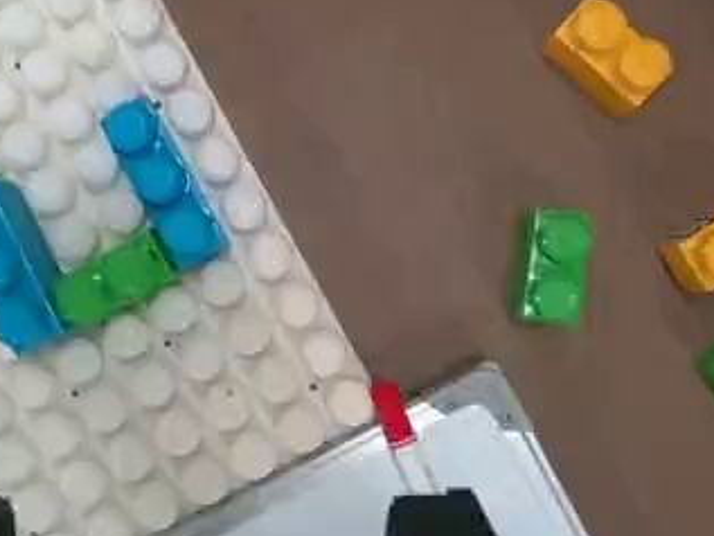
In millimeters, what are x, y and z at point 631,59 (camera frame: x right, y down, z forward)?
(147, -113, 482)

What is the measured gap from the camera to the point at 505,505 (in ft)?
1.673

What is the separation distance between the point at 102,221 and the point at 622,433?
33.1 cm

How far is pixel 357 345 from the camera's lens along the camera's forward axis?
1.746ft

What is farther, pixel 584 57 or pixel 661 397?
pixel 661 397

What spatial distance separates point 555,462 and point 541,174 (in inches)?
6.78

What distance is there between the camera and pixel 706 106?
0.539 metres

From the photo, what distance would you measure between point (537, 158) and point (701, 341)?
145 millimetres

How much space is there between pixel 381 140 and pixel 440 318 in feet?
0.371

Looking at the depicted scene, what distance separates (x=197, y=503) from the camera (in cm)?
49.3

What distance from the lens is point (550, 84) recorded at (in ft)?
1.756

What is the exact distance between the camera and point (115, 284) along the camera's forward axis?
1.469 feet

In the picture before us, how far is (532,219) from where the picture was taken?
1.657 feet

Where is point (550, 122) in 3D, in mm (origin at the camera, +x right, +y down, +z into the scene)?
(115, -88, 535)

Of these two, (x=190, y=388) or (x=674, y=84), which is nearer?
(x=190, y=388)

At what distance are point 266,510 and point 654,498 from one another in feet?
0.753

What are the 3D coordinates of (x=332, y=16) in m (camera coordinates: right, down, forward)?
(-0.016, -0.154, 0.528)

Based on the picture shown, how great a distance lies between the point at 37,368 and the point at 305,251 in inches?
6.78

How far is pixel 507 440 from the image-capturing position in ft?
1.668

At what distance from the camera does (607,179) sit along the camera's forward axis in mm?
537

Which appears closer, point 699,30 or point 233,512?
point 233,512
